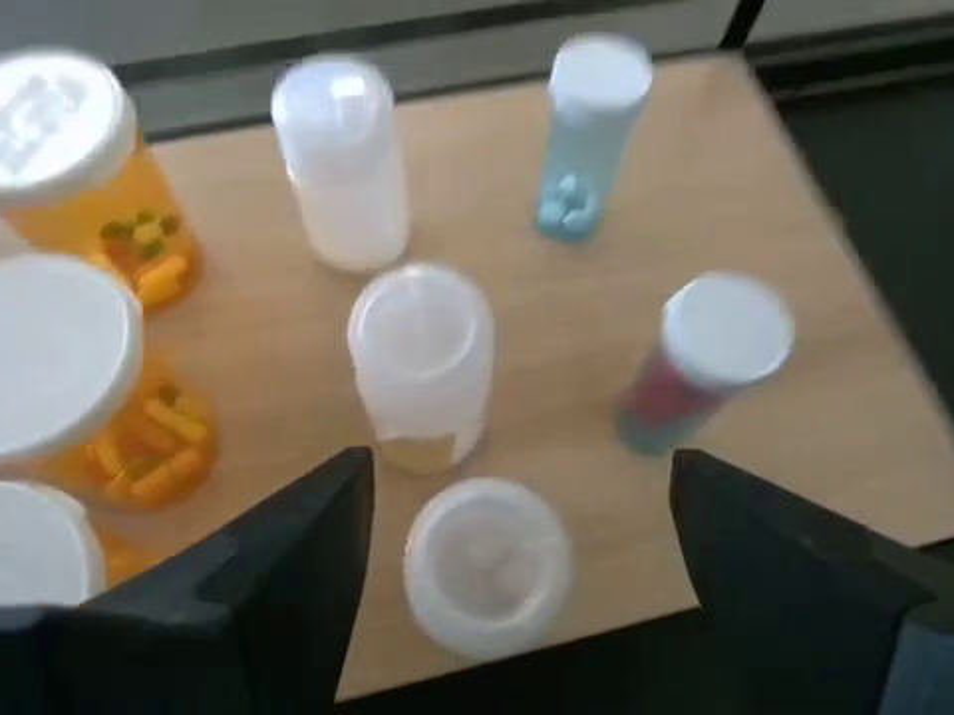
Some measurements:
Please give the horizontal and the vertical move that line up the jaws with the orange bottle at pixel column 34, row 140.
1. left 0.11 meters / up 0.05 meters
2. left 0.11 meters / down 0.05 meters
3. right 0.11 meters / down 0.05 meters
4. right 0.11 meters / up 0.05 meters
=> 1. left 0.11 meters / up 0.05 meters
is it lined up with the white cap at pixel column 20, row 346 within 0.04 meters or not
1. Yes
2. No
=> 2. No
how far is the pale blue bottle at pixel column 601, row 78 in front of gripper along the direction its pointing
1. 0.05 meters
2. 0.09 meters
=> 2. 0.09 meters
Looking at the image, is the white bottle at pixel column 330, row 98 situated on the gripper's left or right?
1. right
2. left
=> 2. left
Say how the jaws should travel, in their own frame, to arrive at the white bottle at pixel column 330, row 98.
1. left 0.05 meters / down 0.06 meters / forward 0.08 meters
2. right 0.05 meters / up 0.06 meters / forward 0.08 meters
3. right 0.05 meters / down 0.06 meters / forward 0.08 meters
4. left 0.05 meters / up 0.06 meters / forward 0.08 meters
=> 4. left 0.05 meters / up 0.06 meters / forward 0.08 meters
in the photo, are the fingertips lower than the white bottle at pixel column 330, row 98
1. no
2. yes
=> 2. yes
